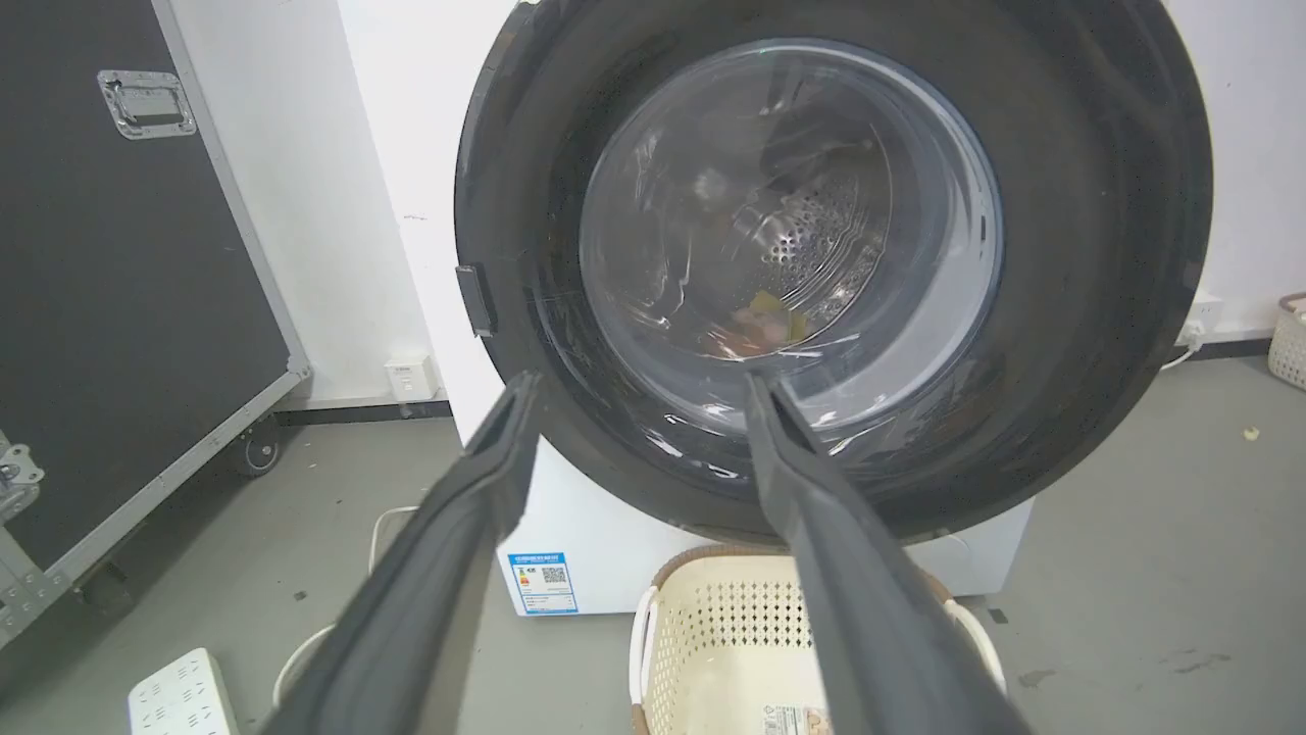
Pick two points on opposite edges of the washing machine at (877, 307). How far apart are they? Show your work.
Physical span ≈ 56.3 cm
Edges: (424, 307), (1188, 307)
Apparent span = 1188 - 424 = 764 px
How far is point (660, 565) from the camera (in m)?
0.593
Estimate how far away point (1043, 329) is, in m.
0.375
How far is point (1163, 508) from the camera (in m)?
0.715
